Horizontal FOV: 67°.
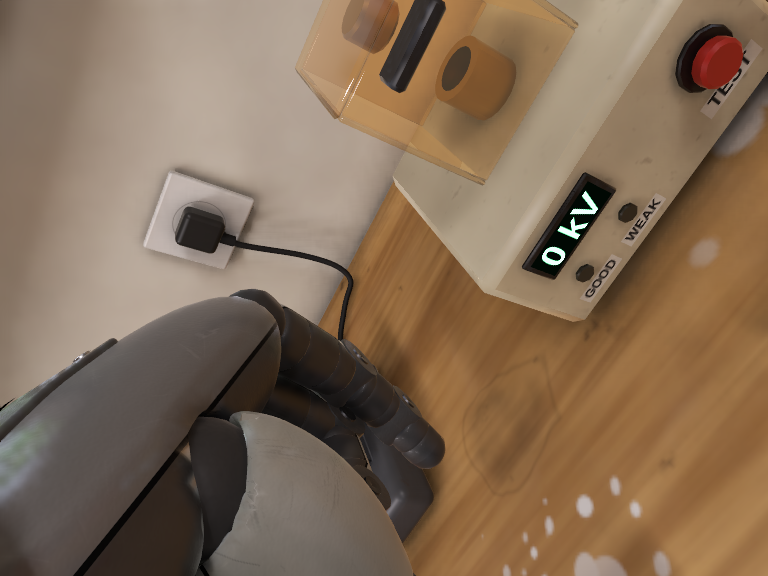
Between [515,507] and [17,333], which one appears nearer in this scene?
[515,507]

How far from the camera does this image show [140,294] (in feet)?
1.97

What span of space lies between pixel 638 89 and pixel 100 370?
260 mm

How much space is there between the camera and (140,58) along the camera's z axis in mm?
485

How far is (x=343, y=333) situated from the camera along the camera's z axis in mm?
622

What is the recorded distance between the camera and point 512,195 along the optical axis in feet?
0.97

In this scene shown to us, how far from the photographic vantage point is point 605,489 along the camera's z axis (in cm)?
31.0

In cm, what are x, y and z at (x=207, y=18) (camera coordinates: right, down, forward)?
(-14.9, -22.7, 48.4)

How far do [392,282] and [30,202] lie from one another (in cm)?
33.8

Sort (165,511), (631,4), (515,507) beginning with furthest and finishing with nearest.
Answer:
(515,507) > (631,4) > (165,511)

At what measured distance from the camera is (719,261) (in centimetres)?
28.9

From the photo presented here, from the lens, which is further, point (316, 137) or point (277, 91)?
point (316, 137)

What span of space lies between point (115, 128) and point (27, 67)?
0.251ft

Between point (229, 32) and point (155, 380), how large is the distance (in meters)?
0.49

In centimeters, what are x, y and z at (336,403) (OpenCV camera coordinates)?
(-1.2, 3.0, 14.9)

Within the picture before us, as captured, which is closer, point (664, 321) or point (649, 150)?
point (649, 150)

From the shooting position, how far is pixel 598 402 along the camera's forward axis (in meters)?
0.33

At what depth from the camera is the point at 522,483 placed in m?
0.36

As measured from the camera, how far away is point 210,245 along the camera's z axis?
0.56 metres

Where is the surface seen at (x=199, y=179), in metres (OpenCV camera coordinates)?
(-0.178, -0.105, 0.555)

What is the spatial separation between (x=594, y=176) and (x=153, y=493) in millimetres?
263

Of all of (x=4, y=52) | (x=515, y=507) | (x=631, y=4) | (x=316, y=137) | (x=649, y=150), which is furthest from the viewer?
(x=316, y=137)

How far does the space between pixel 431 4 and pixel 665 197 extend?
16.0 centimetres
